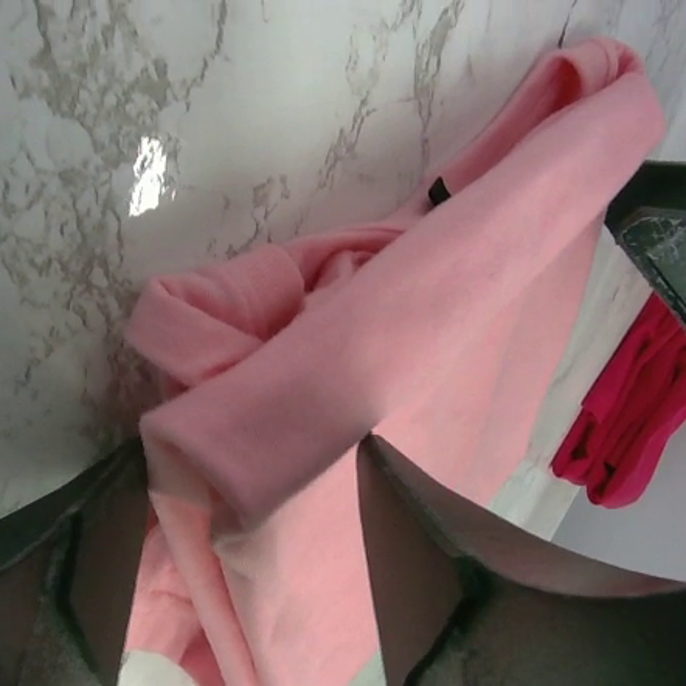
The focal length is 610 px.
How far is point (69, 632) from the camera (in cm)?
8.7
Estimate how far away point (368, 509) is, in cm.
13.3
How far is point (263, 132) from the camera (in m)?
0.133
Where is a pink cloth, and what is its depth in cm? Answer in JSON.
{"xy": [419, 325], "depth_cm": 14.0}
